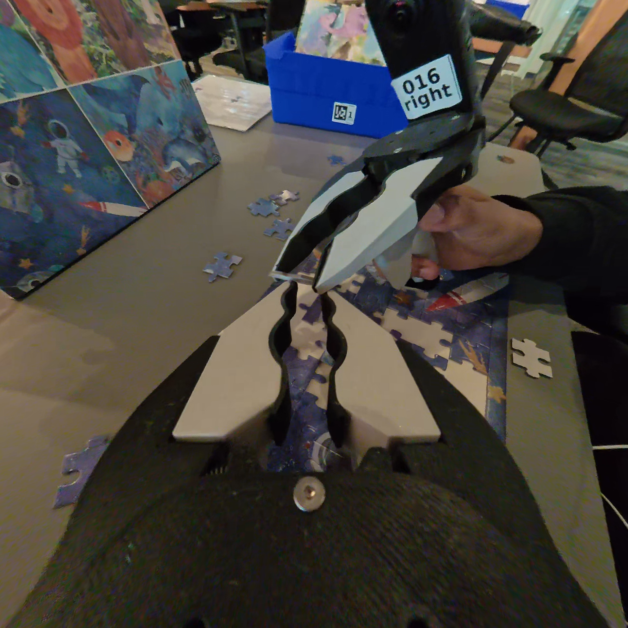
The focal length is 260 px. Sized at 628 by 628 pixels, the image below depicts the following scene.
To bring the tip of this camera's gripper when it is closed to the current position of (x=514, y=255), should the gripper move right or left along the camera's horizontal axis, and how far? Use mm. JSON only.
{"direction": "right", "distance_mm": 166}

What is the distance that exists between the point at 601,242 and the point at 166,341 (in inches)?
14.13

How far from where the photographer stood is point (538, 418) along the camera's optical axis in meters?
0.20

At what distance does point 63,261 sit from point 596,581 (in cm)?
43.4

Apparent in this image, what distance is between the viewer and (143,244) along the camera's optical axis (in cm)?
27.0

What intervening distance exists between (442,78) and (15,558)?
349 millimetres

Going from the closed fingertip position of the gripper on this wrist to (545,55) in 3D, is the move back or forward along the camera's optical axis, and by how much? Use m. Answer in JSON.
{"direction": "forward", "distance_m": 1.435}

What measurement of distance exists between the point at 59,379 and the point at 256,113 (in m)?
0.56

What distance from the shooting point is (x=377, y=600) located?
39 mm

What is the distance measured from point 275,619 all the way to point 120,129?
0.38 metres

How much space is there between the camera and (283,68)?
17.31 inches

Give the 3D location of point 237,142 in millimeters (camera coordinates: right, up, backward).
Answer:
(-127, 285, -438)

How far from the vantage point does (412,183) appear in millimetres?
137

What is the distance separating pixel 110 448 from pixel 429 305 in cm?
25.2

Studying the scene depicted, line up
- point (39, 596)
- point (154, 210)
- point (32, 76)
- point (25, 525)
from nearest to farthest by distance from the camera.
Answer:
point (39, 596) < point (25, 525) < point (32, 76) < point (154, 210)

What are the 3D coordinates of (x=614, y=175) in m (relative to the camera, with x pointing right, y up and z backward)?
(2.554, 1.176, -2.242)

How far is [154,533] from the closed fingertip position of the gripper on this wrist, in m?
0.12

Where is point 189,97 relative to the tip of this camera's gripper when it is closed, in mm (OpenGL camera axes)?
(-155, 256, -177)

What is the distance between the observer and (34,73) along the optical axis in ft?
0.68

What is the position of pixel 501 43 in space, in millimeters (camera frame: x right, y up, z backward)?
(815, 1179, -1147)

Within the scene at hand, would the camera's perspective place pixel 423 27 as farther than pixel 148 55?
No

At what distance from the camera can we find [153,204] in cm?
30.5

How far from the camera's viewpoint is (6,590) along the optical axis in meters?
0.12

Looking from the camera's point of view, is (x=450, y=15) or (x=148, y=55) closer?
(x=450, y=15)

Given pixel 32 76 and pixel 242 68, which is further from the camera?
pixel 242 68

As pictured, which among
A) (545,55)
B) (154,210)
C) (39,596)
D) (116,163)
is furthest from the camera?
(545,55)

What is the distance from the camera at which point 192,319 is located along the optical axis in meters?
0.22
